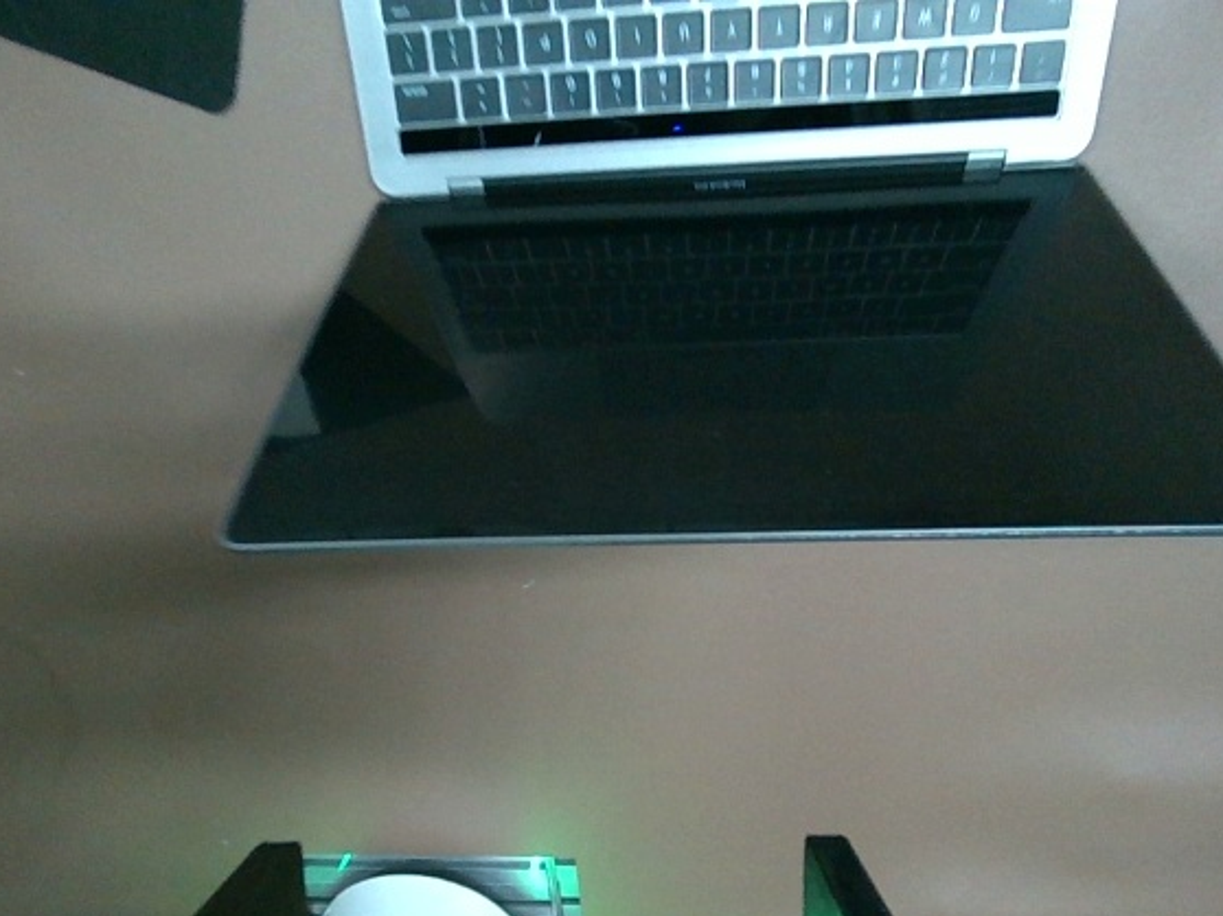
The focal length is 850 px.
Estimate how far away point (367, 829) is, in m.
0.56
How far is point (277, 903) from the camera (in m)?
0.14
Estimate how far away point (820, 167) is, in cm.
36.0
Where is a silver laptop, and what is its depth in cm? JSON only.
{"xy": [709, 97], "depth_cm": 34.9}
